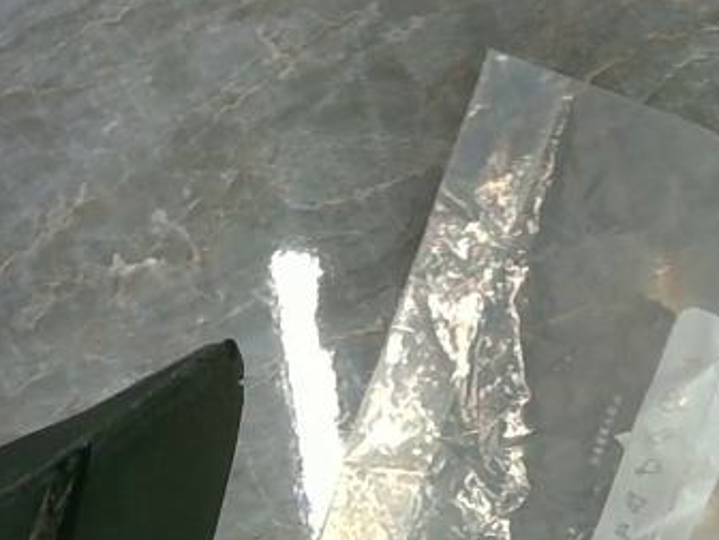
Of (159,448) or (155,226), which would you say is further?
(155,226)

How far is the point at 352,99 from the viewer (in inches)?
14.13

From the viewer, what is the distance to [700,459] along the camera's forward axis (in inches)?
14.10

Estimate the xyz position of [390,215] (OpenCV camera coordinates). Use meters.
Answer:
(0.014, -0.023, 0.360)

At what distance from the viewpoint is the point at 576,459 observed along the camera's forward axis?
0.36 m

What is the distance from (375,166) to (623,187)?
0.356 feet

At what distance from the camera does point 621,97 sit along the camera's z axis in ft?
1.16

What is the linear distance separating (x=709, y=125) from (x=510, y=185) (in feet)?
0.31

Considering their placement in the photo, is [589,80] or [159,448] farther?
[589,80]

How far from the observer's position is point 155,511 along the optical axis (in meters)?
0.12

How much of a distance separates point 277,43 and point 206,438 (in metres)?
0.25

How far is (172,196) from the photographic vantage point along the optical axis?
36.4cm

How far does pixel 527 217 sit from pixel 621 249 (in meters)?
0.04

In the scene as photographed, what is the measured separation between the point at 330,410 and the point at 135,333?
8.7cm

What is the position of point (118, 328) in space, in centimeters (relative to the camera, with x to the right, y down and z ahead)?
(-9.8, 2.4, 36.7)

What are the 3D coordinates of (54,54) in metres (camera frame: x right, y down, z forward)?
(-0.124, -0.089, 0.364)

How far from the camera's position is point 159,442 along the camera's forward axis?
11.8 cm

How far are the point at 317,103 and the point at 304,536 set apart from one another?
0.18 m

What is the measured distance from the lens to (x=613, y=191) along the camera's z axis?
35.6 centimetres

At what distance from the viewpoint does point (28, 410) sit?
1.215 feet
